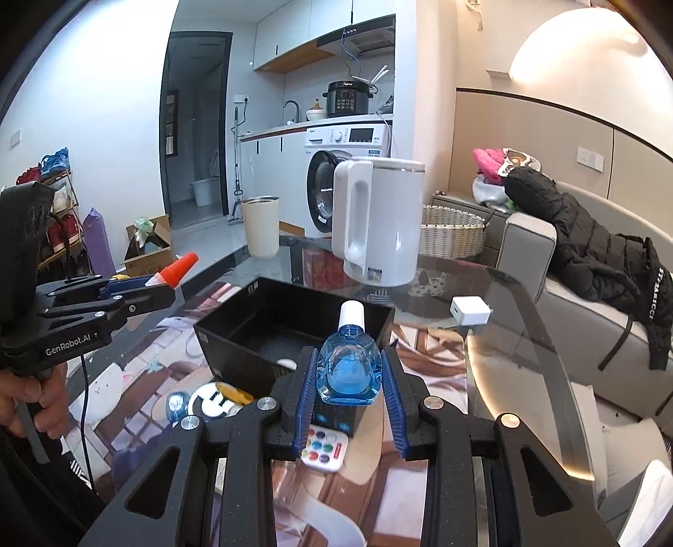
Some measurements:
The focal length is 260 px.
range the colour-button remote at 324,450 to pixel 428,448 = 16.0 cm
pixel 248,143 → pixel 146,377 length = 244.5 cm
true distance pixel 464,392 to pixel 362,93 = 165.1 cm
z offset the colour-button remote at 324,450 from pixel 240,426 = 12.4 cm
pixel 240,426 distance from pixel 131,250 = 166.6 cm
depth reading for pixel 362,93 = 123.6 cm
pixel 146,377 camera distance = 23.4 cm
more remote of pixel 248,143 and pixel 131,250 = Pixel 248,143
